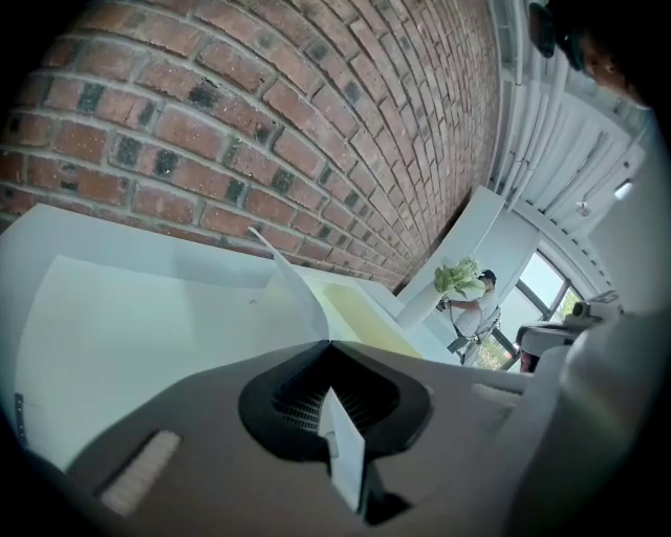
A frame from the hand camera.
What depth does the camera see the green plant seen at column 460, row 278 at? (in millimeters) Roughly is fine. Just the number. 366
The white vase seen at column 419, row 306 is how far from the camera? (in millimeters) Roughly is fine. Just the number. 465
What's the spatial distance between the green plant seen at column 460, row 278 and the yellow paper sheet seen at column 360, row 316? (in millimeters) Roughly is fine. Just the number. 304
